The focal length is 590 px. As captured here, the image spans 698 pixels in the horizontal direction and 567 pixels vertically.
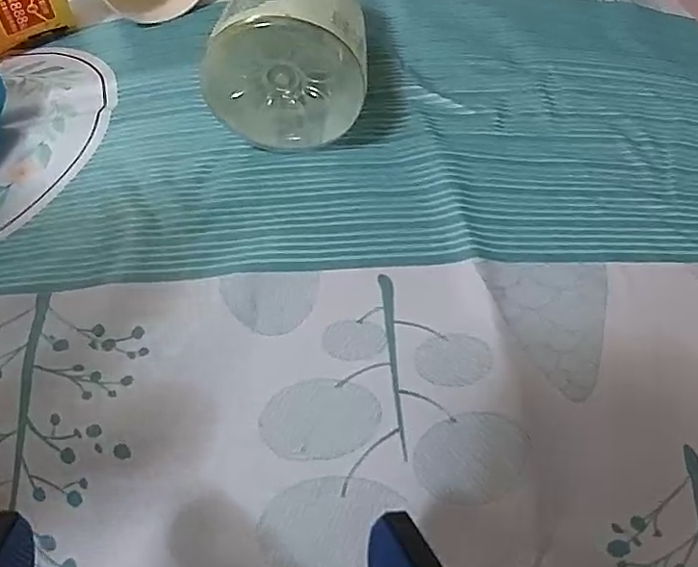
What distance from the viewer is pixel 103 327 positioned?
19.4 centimetres

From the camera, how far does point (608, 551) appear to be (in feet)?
0.488

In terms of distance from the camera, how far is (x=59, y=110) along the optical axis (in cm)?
27.8

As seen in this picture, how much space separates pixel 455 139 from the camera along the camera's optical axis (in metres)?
0.252

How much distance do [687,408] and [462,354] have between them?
8.5 centimetres

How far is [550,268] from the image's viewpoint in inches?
8.28

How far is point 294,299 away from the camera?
201 mm

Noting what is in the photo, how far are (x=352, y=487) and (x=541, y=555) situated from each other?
59mm

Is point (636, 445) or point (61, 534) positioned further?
point (636, 445)

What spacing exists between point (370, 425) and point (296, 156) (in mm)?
123

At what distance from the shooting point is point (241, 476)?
16.3 centimetres

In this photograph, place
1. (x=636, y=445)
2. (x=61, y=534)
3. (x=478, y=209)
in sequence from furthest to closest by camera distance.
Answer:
(x=478, y=209)
(x=636, y=445)
(x=61, y=534)

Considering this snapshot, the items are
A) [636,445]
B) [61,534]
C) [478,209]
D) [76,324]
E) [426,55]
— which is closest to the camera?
[61,534]

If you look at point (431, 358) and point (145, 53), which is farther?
point (145, 53)

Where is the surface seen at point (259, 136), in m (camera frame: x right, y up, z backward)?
(-0.036, 0.063, -0.243)

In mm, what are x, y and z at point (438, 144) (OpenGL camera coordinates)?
(40, 60, -249)

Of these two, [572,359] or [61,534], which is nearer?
[61,534]

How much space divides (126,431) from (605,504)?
0.151 meters

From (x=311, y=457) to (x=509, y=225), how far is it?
0.385 feet

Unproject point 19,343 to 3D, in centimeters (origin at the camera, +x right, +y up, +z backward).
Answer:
(-11.9, -2.0, -18.9)

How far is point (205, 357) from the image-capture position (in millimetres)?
187

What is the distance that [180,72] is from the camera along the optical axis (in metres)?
0.291

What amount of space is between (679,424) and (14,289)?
9.86 inches
